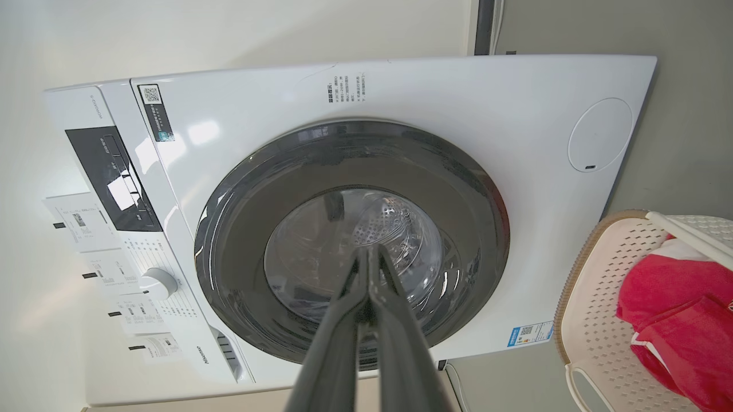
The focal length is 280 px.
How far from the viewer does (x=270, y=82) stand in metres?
0.40

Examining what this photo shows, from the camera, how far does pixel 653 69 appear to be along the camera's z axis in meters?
0.42

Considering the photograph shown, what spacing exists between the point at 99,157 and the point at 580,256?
0.79 meters

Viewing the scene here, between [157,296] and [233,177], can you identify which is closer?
[233,177]

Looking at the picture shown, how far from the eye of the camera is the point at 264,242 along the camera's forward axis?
1.470 ft

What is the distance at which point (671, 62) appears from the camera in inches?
16.22

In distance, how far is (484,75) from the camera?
410 mm

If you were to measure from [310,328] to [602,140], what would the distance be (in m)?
0.62

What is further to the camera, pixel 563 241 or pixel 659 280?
pixel 563 241

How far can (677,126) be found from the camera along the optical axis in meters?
0.42

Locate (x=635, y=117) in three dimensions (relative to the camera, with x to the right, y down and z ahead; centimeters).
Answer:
(44.5, -18.8, 44.8)

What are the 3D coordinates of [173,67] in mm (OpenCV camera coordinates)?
(-493, -414, 695)

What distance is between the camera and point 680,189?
1.369ft

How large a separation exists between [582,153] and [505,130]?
0.15 meters

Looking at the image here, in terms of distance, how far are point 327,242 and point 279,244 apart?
88mm

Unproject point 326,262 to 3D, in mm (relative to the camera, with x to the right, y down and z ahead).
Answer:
(-80, 64, 547)

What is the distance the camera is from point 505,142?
1.478 ft

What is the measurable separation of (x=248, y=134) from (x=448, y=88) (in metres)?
0.30

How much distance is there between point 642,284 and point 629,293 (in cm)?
2.8

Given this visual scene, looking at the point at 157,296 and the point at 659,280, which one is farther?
the point at 157,296

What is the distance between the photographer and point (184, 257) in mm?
524
